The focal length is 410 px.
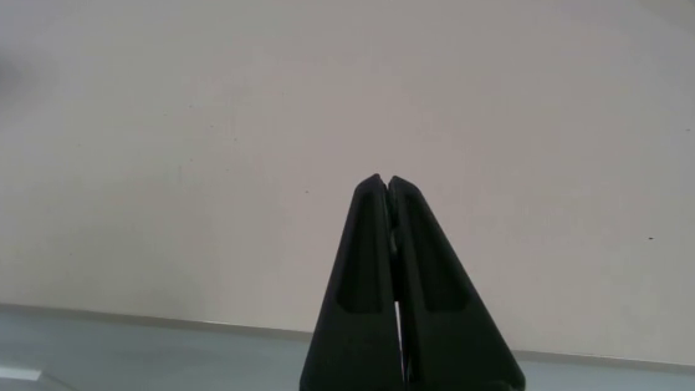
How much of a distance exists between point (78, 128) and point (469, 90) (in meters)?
0.353

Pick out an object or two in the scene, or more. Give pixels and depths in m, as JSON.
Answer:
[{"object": "bare beige countertop", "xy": [213, 125], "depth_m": 0.357}]

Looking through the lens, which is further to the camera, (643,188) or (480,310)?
(643,188)

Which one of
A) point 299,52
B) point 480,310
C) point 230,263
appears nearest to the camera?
point 480,310

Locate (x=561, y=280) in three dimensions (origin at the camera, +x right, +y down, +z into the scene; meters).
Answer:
(0.152, 0.061, 0.284)

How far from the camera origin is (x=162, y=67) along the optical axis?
1.315 feet

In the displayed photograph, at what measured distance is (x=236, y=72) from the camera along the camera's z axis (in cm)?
40.0

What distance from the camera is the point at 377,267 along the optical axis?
0.081 meters

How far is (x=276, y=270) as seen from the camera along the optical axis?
27.9 cm

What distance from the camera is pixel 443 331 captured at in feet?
0.223

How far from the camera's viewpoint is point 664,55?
0.442 m

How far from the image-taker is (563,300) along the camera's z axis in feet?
0.907

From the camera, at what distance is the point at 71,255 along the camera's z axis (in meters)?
0.281

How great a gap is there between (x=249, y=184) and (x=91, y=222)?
0.114 m

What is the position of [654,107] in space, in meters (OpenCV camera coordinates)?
(0.301, -0.086, 0.388)

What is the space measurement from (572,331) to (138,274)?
0.961 feet

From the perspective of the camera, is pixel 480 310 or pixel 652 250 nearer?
pixel 480 310

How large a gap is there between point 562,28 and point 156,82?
1.477 ft
